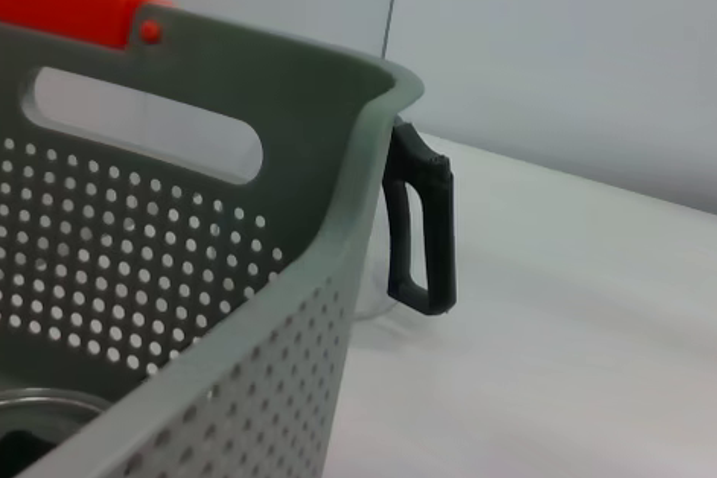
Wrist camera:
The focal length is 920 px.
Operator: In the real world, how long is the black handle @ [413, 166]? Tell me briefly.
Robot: About 103 mm.
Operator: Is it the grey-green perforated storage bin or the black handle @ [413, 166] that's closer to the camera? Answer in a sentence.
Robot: The grey-green perforated storage bin is in front.
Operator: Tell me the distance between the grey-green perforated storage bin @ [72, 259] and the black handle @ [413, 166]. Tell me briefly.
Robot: Looks like 188 mm.
